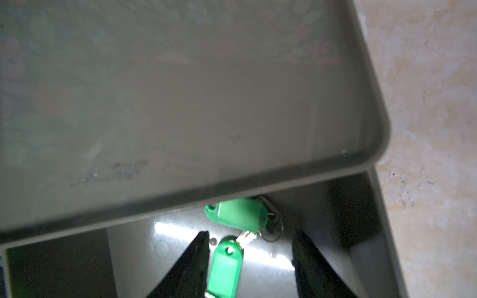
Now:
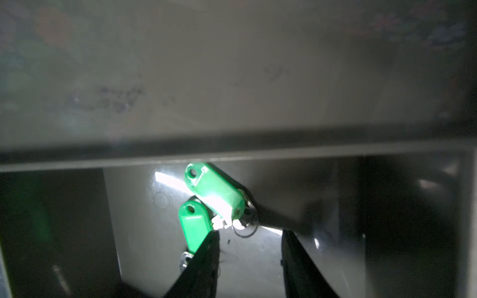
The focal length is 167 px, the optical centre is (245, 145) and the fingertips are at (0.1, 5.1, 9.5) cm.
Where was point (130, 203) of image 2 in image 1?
[133, 257]
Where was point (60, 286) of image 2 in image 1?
out of view
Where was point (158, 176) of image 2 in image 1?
[158, 226]
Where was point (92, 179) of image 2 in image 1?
[96, 241]
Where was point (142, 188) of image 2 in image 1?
[144, 240]
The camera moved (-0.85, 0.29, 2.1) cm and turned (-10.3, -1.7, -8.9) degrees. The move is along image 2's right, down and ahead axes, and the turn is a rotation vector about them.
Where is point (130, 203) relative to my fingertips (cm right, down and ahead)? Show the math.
Match in image 1: (133, 257)
Lens distortion: small
Corrected for the turn = (133, 257) rotated by (10.3, 1.7, 8.9) degrees = (137, 201)
Disparity in x = 137 - 130 = 7 px, too small to triangulate
Estimated depth ~ 12.8 cm
Right of the camera ~ -8.9 cm
Down from the camera ~ 4.1 cm
From the fingertips = (right, down, depth) - fingertips = (-8.9, 4.1, 12.8) - (0.1, 5.1, 9.5) = (-9.0, -1.0, 3.3) cm
Between the fingers? no
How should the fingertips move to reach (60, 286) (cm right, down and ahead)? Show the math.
Match in image 1: out of view, so can't triangulate
Estimated depth ~ 10.2 cm
Right of the camera ~ -11.3 cm
Down from the camera ~ 8.0 cm
From the fingertips = (right, down, depth) - fingertips = (-11.3, 8.0, 10.2) - (0.1, 5.1, 9.5) = (-11.4, 2.9, 0.7) cm
Between the fingers? no
